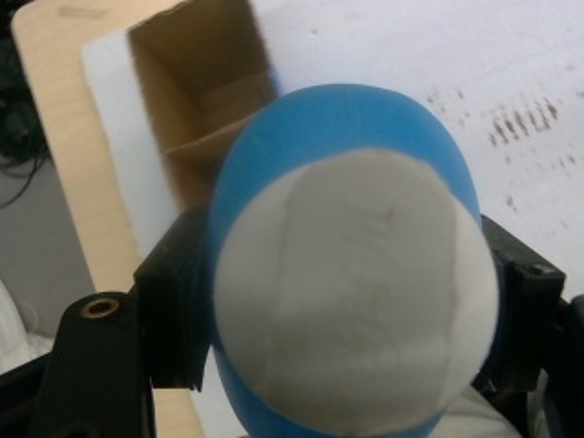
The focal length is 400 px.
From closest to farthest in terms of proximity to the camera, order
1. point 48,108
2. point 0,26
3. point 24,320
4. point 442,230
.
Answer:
point 442,230 < point 48,108 < point 0,26 < point 24,320

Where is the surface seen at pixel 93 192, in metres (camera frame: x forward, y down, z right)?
(0.497, -0.033, -0.250)

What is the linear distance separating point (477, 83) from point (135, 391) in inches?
18.13

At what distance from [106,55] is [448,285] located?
0.53 meters

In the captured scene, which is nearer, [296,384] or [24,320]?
[296,384]

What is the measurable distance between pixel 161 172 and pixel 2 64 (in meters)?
1.03

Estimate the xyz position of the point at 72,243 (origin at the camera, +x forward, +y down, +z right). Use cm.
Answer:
(120.4, 7.5, -67.3)

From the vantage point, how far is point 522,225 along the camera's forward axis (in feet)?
1.37

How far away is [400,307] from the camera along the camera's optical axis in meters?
0.06

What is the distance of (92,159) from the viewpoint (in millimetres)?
496

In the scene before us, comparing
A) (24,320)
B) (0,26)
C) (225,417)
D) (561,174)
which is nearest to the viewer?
(561,174)

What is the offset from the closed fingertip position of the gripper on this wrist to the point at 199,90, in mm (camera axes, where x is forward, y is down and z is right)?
(326, -151, -112)

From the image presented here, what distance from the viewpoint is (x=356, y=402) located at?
0.211ft

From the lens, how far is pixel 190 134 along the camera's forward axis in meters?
0.38

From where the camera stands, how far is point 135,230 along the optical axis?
0.48 meters

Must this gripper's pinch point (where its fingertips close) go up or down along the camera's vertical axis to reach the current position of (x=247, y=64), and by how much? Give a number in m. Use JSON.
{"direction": "up", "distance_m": 0.172}

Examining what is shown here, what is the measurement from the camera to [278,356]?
0.211 feet

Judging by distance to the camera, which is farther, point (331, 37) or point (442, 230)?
point (331, 37)

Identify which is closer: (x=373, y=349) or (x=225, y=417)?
(x=373, y=349)

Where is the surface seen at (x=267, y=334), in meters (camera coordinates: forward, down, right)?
(0.064, 0.019, -0.004)

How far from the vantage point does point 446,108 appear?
0.43 metres

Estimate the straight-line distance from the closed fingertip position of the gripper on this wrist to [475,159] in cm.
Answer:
36.9

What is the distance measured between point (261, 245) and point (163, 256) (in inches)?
1.01

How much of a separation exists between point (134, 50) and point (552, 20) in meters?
0.42

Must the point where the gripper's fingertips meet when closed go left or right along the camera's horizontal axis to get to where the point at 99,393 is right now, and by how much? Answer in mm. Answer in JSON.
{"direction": "left", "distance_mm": 36}

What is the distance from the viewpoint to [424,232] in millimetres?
63
